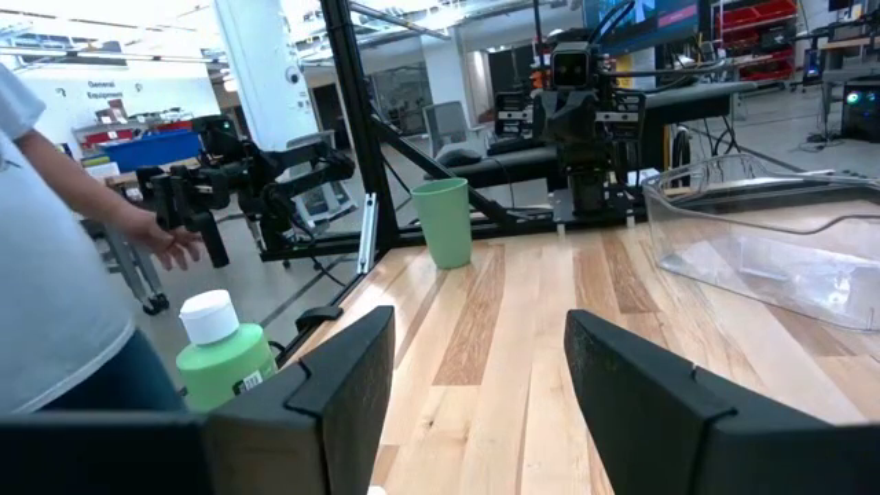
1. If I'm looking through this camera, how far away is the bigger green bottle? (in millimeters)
245mm.
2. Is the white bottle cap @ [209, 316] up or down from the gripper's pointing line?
Down.
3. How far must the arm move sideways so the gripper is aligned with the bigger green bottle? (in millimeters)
130mm to the left.
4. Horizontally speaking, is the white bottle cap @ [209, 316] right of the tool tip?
No.
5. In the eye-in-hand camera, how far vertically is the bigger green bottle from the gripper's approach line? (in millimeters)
88mm down.
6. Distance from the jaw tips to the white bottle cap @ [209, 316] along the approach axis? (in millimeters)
121mm.
